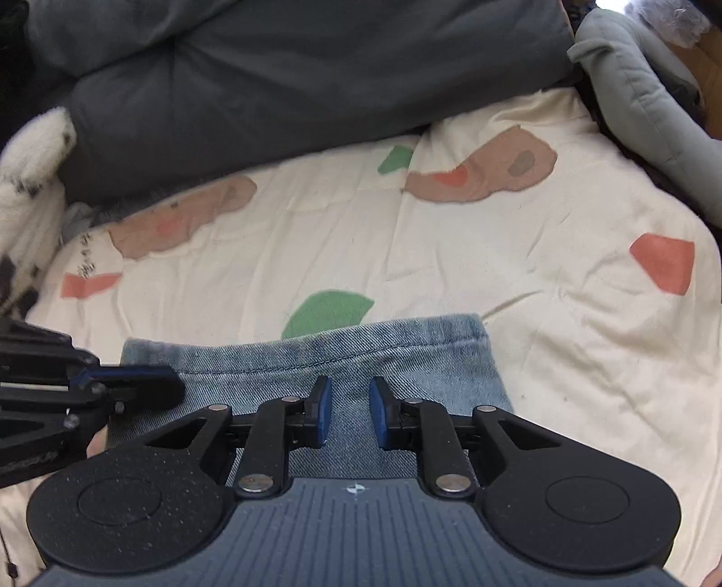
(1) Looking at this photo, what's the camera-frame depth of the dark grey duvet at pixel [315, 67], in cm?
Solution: It's about 28.4 centimetres away.
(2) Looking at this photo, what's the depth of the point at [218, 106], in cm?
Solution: It's about 30.5 centimetres away.
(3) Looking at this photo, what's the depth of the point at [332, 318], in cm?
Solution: It's about 22.0 centimetres away.
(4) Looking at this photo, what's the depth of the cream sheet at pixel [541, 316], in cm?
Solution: It's about 20.3 centimetres away.
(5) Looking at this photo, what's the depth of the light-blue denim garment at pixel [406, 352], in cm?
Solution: It's about 14.6 centimetres away.
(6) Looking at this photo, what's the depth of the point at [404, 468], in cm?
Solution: It's about 13.4 centimetres away.
